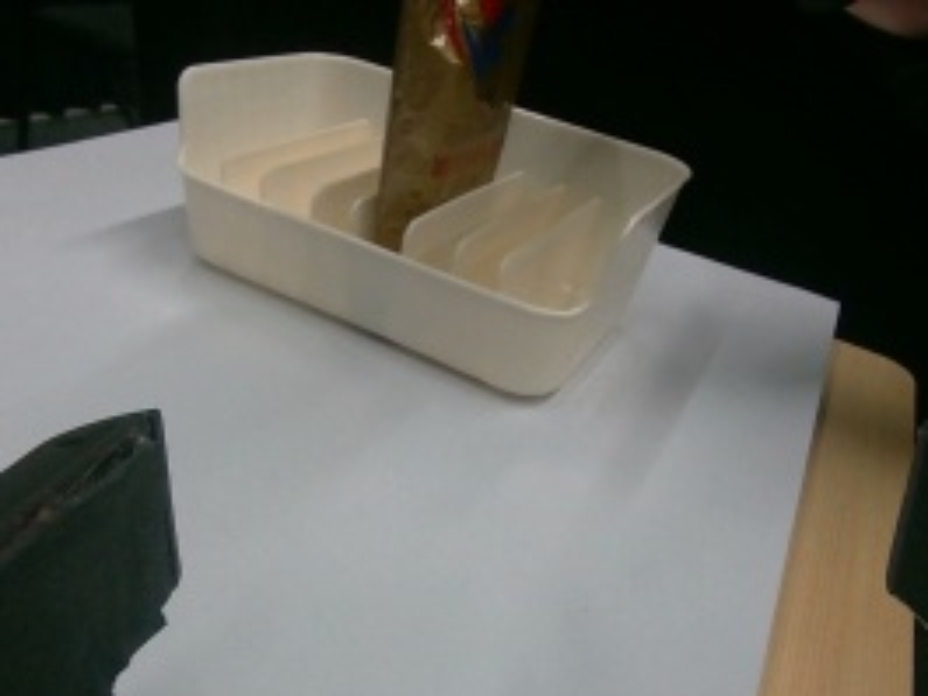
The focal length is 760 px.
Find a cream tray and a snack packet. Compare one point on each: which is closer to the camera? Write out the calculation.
Cream tray: at (299, 264), depth ≈ 35.6 cm
Snack packet: at (439, 106), depth ≈ 32.2 cm
Depths: 32.2 < 35.6
Closer: snack packet
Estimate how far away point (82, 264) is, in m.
0.377
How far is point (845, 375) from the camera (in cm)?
46.9
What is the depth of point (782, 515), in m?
0.313
